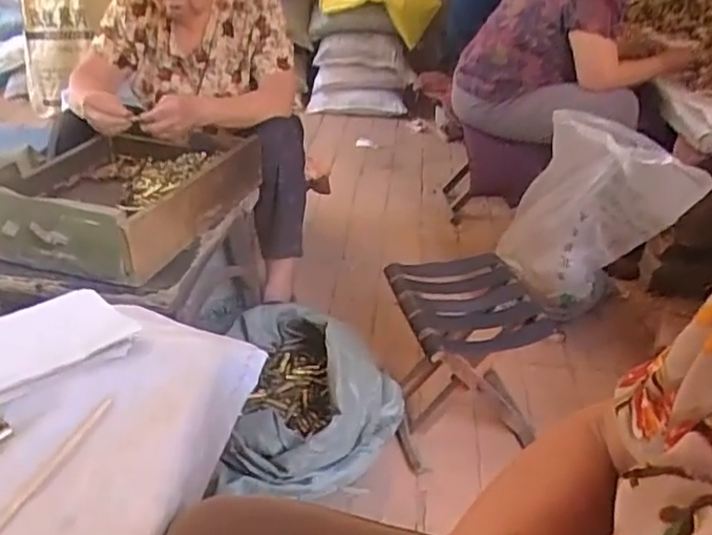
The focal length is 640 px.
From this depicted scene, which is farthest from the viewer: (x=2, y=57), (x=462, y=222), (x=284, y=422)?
(x=2, y=57)

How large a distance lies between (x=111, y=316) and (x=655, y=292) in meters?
1.50

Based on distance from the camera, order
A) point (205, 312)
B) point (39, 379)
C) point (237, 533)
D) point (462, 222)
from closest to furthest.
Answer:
point (237, 533), point (39, 379), point (205, 312), point (462, 222)

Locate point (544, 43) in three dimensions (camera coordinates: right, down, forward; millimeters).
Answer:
(493, -584, 1682)

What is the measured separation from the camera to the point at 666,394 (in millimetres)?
288

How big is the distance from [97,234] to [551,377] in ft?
3.45

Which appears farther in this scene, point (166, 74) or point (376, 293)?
point (376, 293)

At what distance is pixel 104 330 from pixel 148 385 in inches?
3.00

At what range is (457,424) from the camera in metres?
1.25

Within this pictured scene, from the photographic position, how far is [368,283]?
1788 mm

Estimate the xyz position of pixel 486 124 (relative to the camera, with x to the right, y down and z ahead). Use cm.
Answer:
(37.5, -40.9, 184.8)

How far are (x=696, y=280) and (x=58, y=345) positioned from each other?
1603mm

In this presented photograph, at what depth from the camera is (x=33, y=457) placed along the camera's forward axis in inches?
20.34

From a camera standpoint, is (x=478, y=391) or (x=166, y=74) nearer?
(x=478, y=391)

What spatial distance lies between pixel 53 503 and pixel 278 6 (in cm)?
126.5

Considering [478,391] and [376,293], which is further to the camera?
[376,293]

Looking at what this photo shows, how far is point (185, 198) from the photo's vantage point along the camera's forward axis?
41.97 inches

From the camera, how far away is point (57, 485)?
1.523 ft

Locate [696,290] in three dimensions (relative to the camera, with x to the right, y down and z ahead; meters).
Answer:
(0.899, 0.061, 1.688)

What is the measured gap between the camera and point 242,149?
1.21 m

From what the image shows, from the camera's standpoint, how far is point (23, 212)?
36.89 inches

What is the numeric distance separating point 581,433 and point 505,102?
158.1cm

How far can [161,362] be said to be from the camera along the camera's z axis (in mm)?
589
